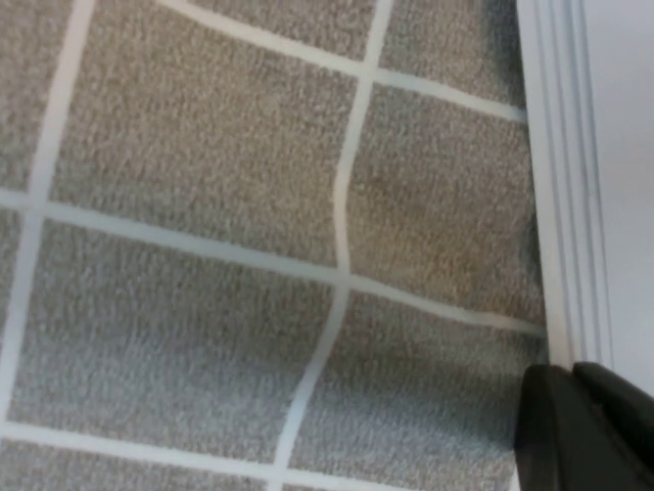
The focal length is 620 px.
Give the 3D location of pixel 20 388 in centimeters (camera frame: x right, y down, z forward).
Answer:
(-5.1, 2.3, 10.5)

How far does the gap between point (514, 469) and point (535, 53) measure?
83mm

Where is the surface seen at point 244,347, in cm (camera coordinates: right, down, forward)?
(-1.4, 1.7, 11.3)

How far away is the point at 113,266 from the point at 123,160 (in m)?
0.019

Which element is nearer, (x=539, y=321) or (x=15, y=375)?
(x=15, y=375)

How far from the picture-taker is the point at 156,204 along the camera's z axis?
10.9cm

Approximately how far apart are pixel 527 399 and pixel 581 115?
0.189 feet

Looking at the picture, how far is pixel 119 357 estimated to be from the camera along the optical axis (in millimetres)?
109

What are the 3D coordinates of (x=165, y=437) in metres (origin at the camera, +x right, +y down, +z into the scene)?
(-0.028, 0.033, 0.111)

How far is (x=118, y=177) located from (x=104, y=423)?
1.69 inches

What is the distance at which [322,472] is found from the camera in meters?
0.118

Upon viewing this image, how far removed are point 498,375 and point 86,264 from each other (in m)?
0.082

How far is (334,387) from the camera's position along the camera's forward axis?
0.117 meters

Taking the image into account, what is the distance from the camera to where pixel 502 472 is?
0.415 ft

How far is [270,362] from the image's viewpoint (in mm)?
115

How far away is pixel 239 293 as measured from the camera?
11.3cm

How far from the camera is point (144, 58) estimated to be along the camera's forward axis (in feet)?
0.353

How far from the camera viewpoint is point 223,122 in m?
0.111

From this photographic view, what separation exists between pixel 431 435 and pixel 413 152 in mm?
56
